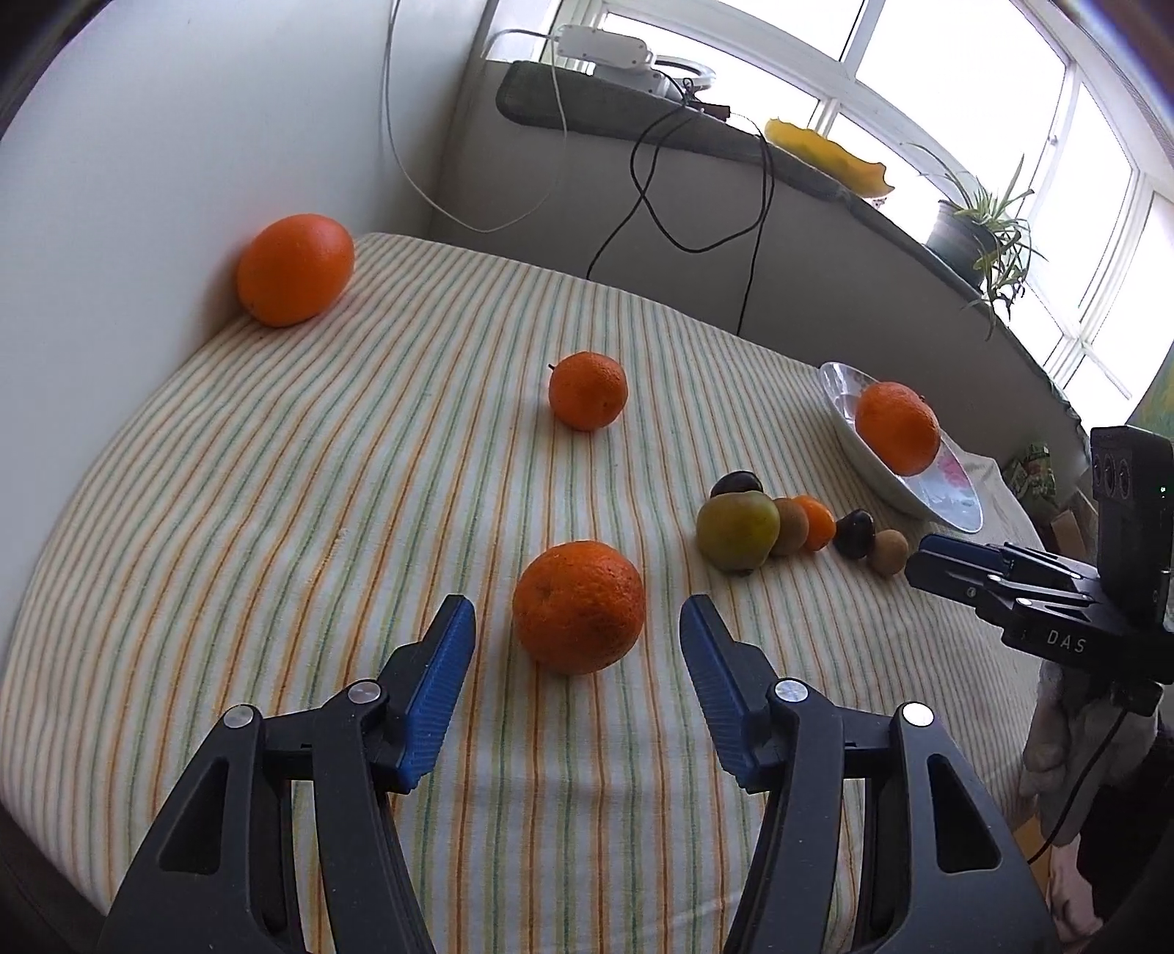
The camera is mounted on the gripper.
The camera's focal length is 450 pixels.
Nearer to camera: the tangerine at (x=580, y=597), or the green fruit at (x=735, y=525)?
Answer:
The tangerine.
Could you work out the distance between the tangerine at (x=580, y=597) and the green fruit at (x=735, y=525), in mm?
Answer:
79mm.
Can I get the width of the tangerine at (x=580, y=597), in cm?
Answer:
3.7cm.
